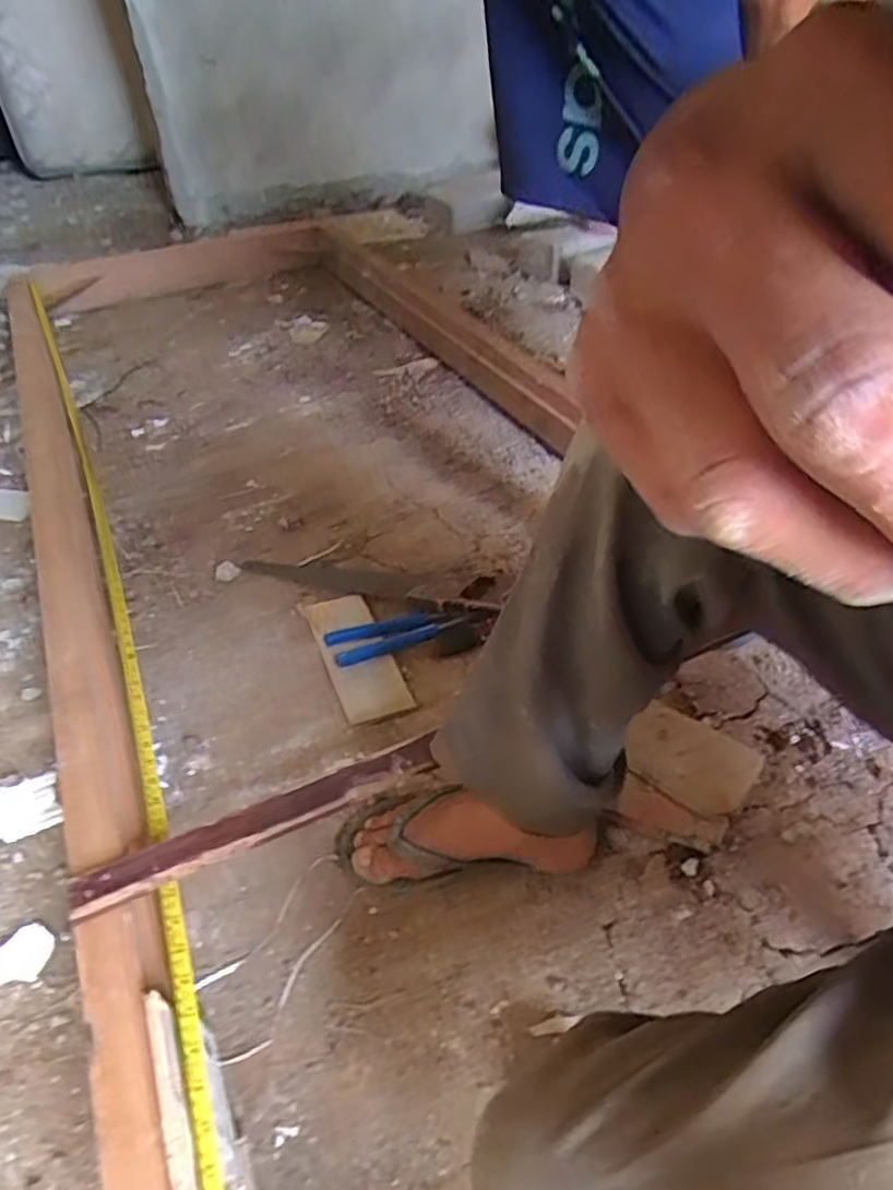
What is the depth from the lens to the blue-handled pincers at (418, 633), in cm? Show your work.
Edge pixels: (334, 654), (493, 614)
Physical span across the line of sight: about 21.6 cm
Apparent span = sqrt((493 - 334)^2 + (654 - 614)^2) = 164 px
Focal length: about 720 px
Depth = focal length * physical span / apparent span = 720 * 21.6 / 164 = 94.8 cm
